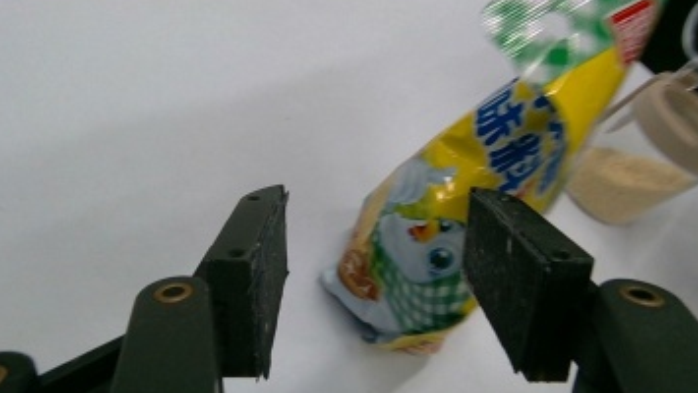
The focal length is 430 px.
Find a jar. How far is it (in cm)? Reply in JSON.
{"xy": [665, 144], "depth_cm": 29.2}
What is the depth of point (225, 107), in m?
0.278
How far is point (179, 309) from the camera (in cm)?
6.8
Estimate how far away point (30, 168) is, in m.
0.214
